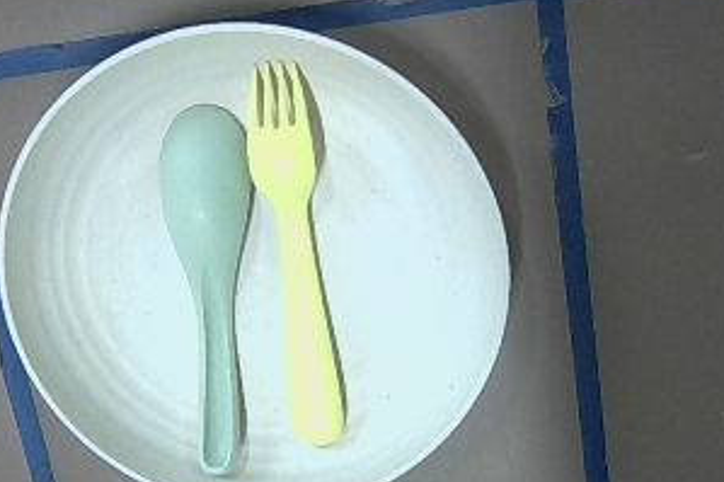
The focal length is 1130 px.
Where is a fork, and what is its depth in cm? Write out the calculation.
Location: (303, 279)
Edges: (276, 60), (311, 444)
Size in pixels = √((311 - 276)² + (444 - 60)²) = 386 px
Physical size ≈ 15.7 cm
Distance = focal length · physical size / size in pixels = 1130 · 15.7 / 386 = 46.0 cm
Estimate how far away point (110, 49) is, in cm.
44.0
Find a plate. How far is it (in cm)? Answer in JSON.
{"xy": [117, 352], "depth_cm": 47.3}
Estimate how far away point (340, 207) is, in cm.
45.4
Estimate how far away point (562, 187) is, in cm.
44.8
